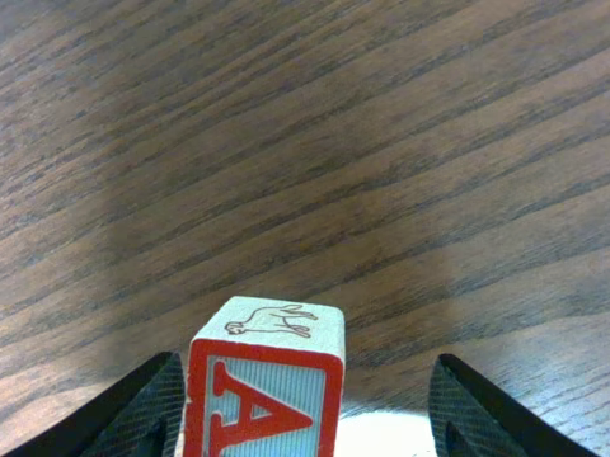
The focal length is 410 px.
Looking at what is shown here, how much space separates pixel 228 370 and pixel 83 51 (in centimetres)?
8.9

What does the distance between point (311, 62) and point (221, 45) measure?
23 millimetres

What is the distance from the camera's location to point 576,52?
0.10 metres

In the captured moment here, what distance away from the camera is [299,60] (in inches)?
3.98

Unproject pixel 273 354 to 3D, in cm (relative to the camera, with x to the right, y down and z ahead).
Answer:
(-0.6, 2.4, 7.7)

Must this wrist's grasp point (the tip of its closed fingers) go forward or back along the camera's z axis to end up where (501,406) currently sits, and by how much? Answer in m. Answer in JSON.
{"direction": "back", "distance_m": 0.027}

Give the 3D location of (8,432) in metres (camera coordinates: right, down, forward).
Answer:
(-0.086, 0.059, 0.118)

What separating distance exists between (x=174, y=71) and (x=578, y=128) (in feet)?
0.33

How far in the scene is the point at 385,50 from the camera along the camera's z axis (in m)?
0.10

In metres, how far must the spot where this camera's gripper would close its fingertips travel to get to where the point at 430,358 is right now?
0.04

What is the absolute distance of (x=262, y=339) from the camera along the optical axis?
0.08 meters

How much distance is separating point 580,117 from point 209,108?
0.294 ft

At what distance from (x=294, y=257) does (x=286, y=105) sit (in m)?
0.04

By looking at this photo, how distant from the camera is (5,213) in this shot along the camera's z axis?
0.365 feet

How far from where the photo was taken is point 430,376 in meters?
0.11

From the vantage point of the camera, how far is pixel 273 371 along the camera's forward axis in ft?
0.25

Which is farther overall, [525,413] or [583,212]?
[583,212]

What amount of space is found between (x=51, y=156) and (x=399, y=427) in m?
0.12

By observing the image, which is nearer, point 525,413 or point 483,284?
point 525,413

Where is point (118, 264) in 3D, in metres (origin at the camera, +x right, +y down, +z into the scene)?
(-0.050, 0.010, 0.110)

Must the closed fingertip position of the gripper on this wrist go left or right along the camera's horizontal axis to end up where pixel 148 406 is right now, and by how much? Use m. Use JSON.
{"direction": "left", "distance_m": 0.028}

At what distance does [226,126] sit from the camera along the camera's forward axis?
0.10 metres

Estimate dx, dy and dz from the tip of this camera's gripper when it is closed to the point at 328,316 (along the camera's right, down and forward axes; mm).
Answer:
(7, -13, 2)

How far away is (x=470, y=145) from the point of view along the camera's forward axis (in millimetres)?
100

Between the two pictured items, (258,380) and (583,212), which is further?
(583,212)
